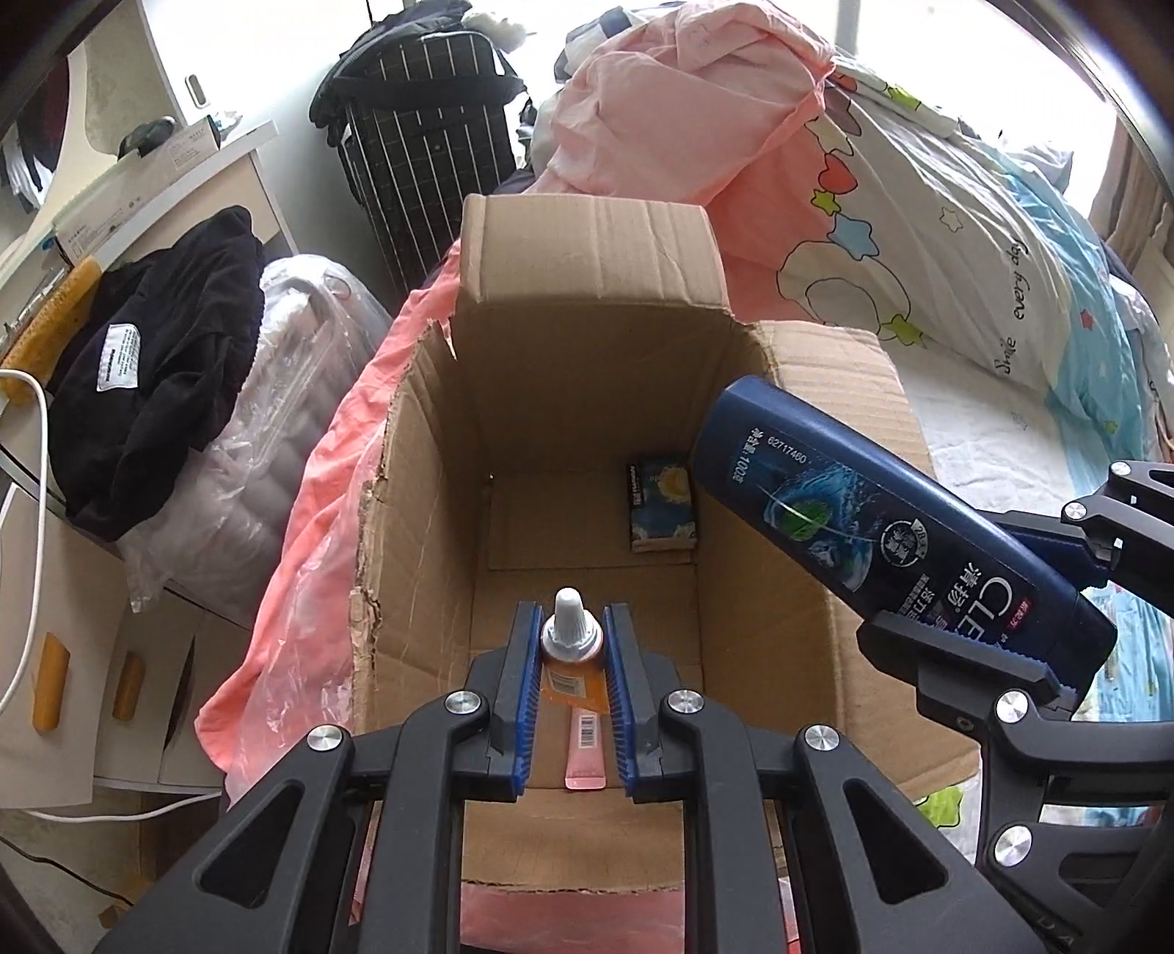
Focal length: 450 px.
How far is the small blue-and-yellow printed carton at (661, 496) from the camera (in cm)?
32.6
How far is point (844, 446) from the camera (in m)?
0.098
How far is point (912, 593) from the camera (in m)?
0.082
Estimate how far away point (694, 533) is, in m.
0.296
